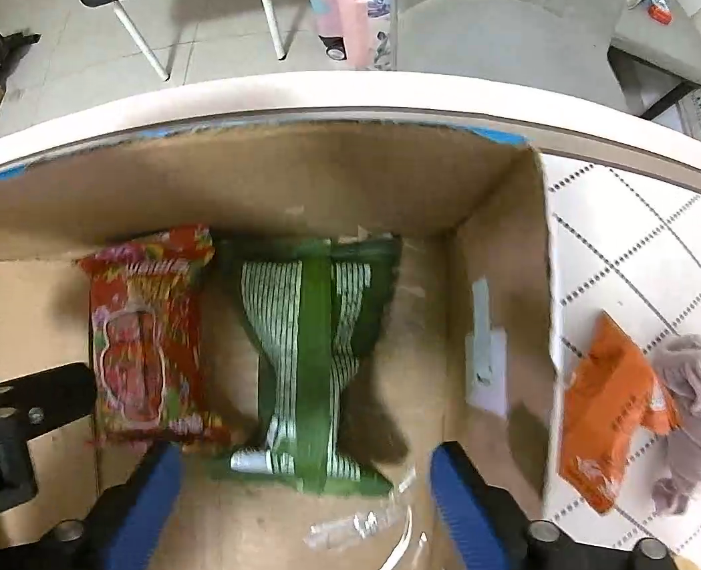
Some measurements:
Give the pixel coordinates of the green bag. (317, 353)
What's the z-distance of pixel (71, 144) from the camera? 0.226 metres
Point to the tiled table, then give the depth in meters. (641, 219), 0.216 metres
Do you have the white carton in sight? Nope
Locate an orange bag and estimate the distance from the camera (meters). (608, 405), 0.159 metres
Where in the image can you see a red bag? (148, 346)
